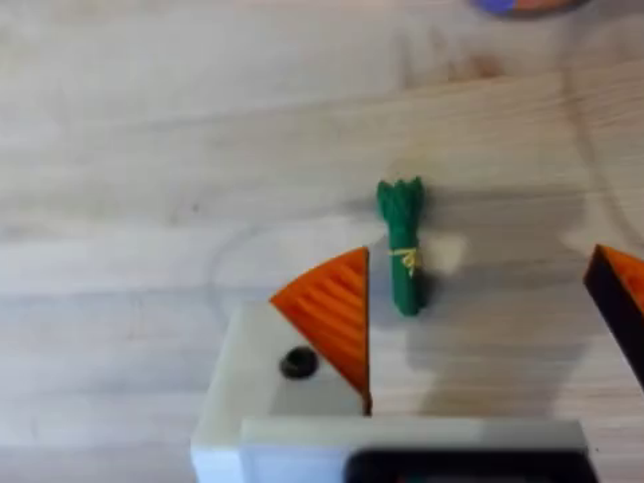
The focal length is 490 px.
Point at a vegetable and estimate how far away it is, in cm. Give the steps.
Position in the image: (401, 246)
Edge pixels: (401, 180), (401, 311)
Apparent span = 311 - 180 = 131 px
Real span ≈ 9.4 cm
Distance = focal length × real span / apparent span = 490 × 9.4 / 131 = 35.2 cm
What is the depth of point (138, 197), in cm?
40.6
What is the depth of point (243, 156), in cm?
39.1
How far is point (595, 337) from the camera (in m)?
0.35
